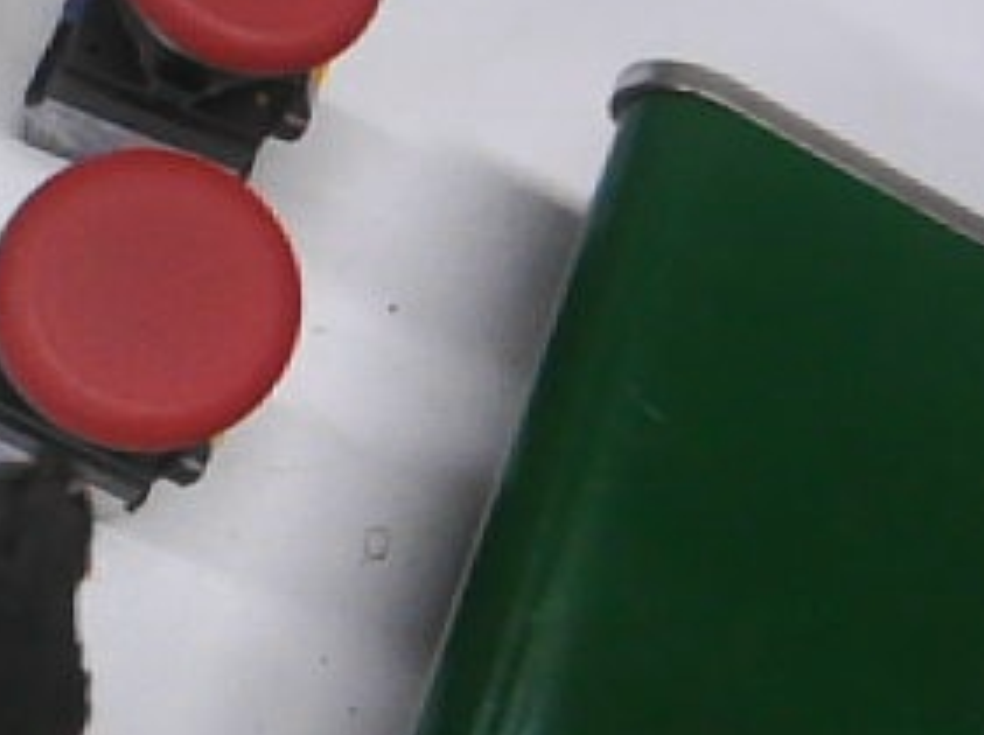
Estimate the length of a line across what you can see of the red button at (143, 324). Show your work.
Real size ≈ 3.8 cm
Opposite edges: (143, 152), (143, 449)
Size in the image = 449 - 152 = 297 px
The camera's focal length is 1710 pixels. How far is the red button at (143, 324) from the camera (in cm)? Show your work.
Distance = focal length · real size / size in the image = 1710 · 3.8 / 297 = 21.9 cm
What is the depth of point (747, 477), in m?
0.251
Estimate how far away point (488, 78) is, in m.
0.330
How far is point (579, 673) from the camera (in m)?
0.229
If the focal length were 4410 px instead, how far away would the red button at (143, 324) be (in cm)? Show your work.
Distance = focal length · real size / size in the image = 4410 · 3.8 / 297 = 56.4 cm
